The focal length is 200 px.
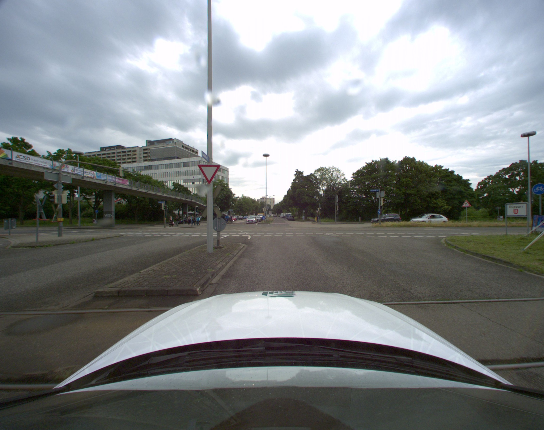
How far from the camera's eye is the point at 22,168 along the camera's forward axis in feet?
54.9

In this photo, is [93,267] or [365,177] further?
[365,177]

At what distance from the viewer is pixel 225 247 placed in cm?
873

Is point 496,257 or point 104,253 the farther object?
point 104,253

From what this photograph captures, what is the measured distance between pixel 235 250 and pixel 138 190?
2957 centimetres

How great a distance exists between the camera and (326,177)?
5500 cm

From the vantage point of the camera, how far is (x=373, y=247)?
845 cm

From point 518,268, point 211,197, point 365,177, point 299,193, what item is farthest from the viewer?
point 299,193

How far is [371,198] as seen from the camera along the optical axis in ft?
138

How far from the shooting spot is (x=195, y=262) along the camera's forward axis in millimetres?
5992

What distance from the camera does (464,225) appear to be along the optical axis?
2117 cm

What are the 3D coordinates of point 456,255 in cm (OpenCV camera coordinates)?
(615, 139, 693)

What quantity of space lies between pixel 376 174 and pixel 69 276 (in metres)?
47.1

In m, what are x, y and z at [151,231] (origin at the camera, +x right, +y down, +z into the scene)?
(-11.51, 1.63, 18.86)

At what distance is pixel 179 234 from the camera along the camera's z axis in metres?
15.2

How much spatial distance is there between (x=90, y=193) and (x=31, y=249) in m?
41.0

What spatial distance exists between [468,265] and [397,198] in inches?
1619

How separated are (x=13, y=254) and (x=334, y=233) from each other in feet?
49.8

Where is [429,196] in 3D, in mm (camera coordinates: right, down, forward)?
(32512, -3606, 42946)

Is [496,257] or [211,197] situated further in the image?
[211,197]

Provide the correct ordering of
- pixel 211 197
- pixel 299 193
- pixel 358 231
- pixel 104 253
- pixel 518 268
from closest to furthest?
pixel 518 268 < pixel 104 253 < pixel 358 231 < pixel 211 197 < pixel 299 193

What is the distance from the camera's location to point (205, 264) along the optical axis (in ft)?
18.8

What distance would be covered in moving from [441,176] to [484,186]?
18.3 meters
